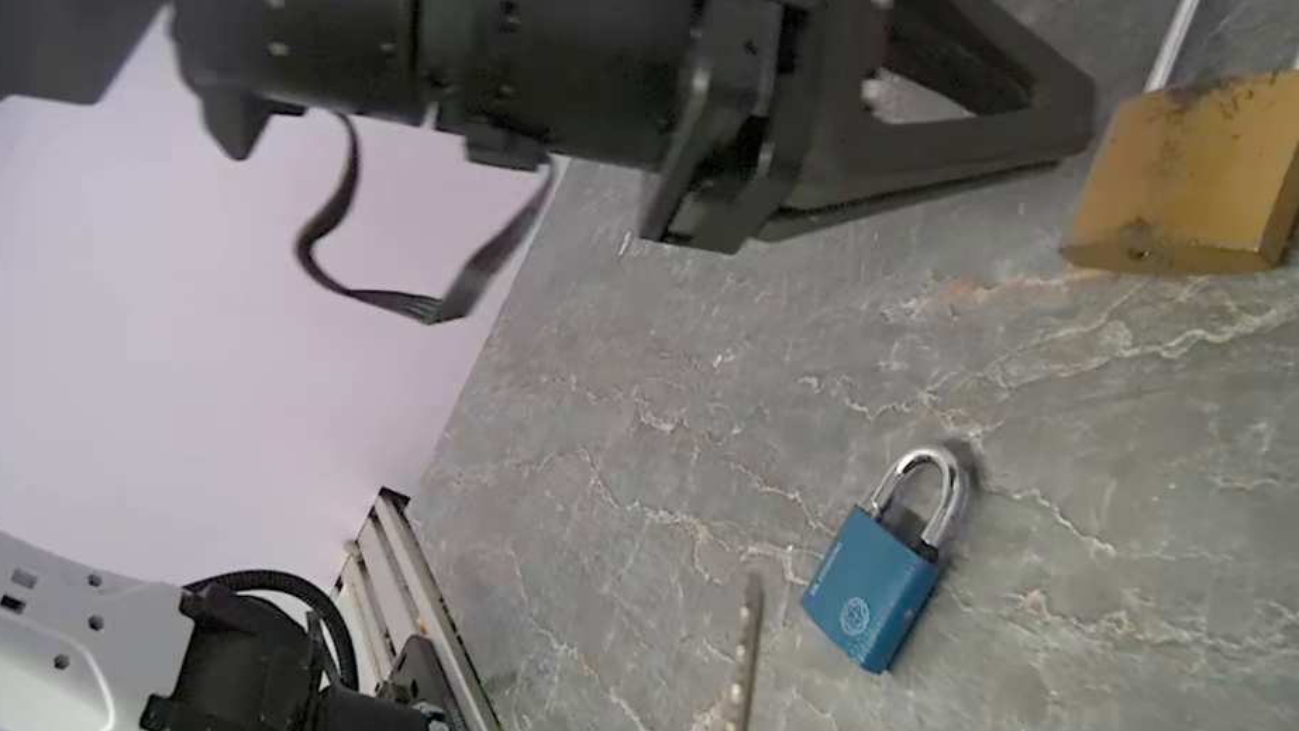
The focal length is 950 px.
1. Is the small blue padlock near column 879, row 571 over 5.9 cm wide?
No
2. Within the camera frame, is the small blue padlock near column 879, row 571 situated up or down from the brass padlock near column 1208, row 154?
Down
3. Direction check: does moving the small blue padlock near column 879, row 571 to the brass padlock near column 1208, row 154 mean going left or right in the image?
Right
